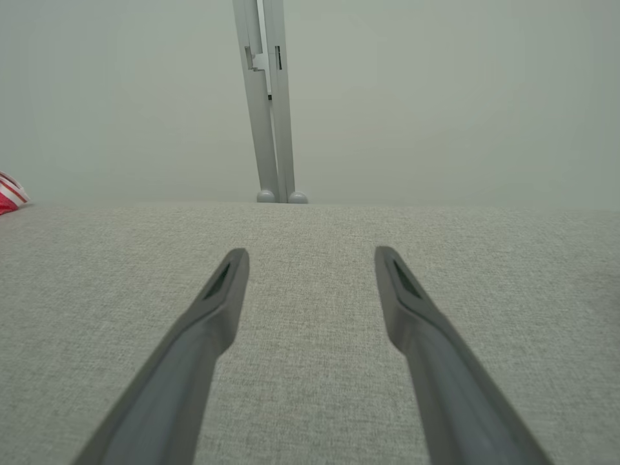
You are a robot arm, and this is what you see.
How much more remote from the camera is the grey upright post at pixel 281,108 than the spot at pixel 5,426 in m? Tell me briefly. -> 0.423 m more distance.
Tell me by how much the spot at pixel 437,151 is farther from the camera than the spot at pixel 444,302. (Unit: m) Tell me briefly. -> 0.368 m behind.
What is the depth value of the spot at pixel 550,440 in m? Tell me briefly. -> I'd estimate 0.138 m.
What's the distance to the spot at pixel 373,318 from the camera position in m? Tell me briefly. -> Its depth is about 0.197 m.
So how far away from us is the spot at pixel 165,92 in this picture in m? Tell me briefly. -> It's about 0.581 m away.
camera to the spot at pixel 392,179 distance pls
(Unit: m) Tell me briefly. -> Estimated at 0.613 m.
